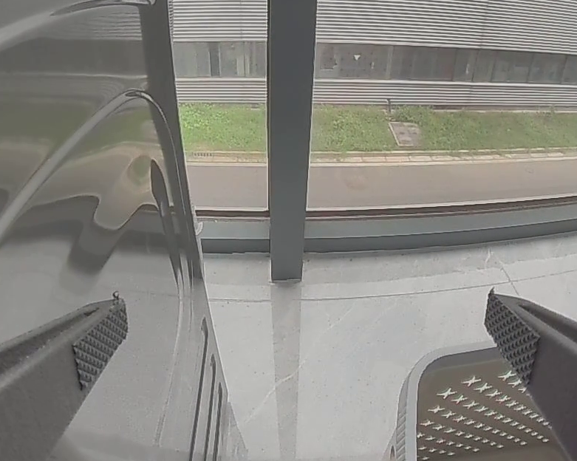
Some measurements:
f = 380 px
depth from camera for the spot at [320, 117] About 765 mm.
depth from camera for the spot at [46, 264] About 134 mm.
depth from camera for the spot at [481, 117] About 778 mm.
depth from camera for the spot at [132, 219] About 220 mm.
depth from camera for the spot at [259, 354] About 725 mm.
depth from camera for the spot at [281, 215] About 727 mm.
